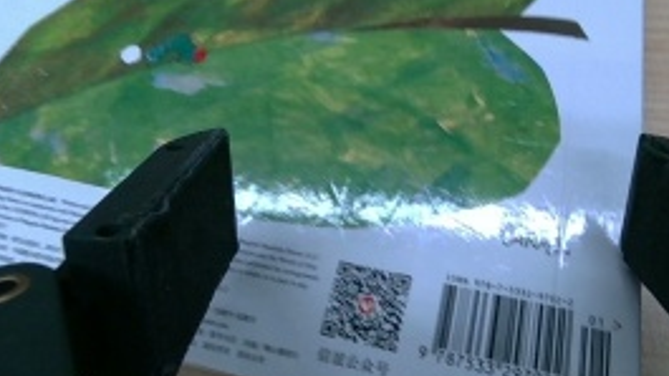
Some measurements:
In reality, the barcode at 508,331 is 0.011 m wide.
The longest visible dimension of the barcode at 508,331 is 0.023 m.
In the depth comparison of the book at 405,44 and the barcode at 508,331, the closer one is the barcode.
